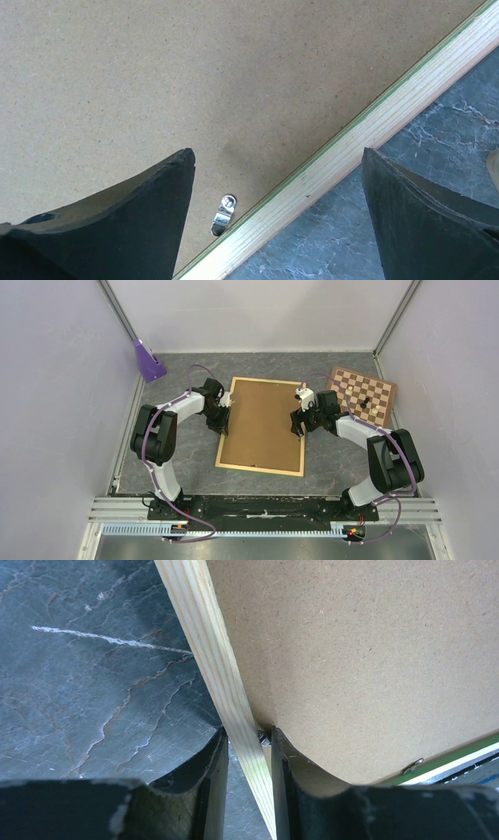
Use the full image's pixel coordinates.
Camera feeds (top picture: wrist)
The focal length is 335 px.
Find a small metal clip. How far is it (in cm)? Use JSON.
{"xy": [223, 213], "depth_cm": 17.8}
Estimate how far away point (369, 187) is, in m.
0.135
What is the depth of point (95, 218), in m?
0.073
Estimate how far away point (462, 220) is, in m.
0.071
